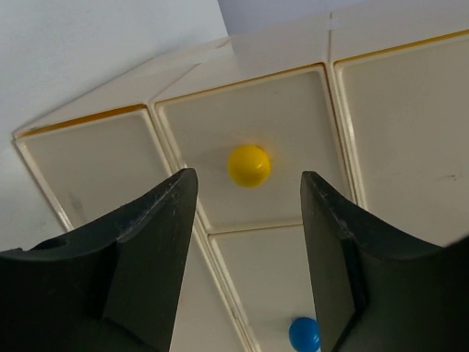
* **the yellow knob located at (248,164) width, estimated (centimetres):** 2
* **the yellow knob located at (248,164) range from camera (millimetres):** 159
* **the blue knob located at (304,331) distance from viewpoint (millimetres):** 201
